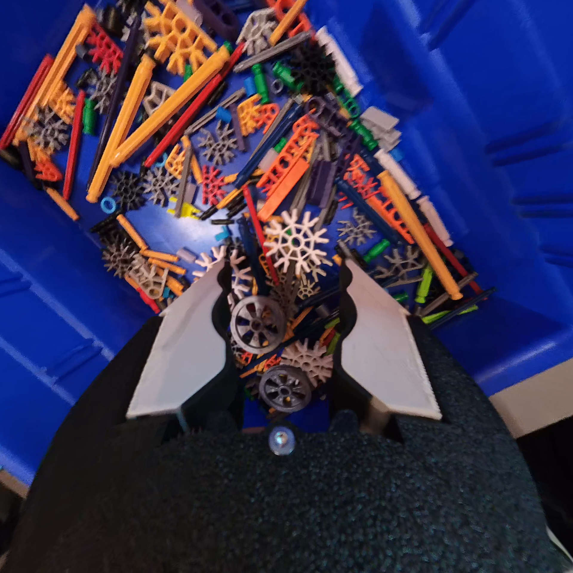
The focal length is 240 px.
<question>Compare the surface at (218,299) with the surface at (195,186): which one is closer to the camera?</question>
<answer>surface at (218,299)</answer>
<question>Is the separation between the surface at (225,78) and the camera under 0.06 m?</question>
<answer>Nope.</answer>
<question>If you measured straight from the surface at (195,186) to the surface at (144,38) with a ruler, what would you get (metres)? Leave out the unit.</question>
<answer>0.074</answer>
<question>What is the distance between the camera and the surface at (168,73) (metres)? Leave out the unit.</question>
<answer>0.133</answer>
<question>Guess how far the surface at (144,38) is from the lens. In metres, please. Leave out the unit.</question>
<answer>0.126</answer>
